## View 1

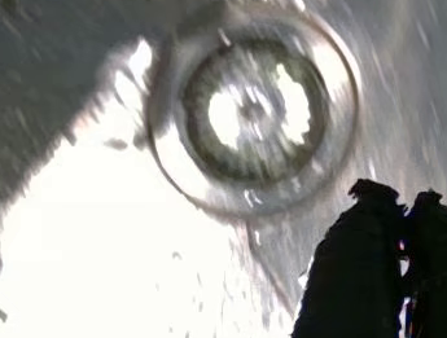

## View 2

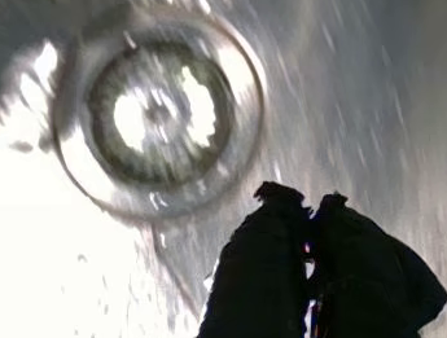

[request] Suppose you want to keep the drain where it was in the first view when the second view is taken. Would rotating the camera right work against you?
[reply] yes
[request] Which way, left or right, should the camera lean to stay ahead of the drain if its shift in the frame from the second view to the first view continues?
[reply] right
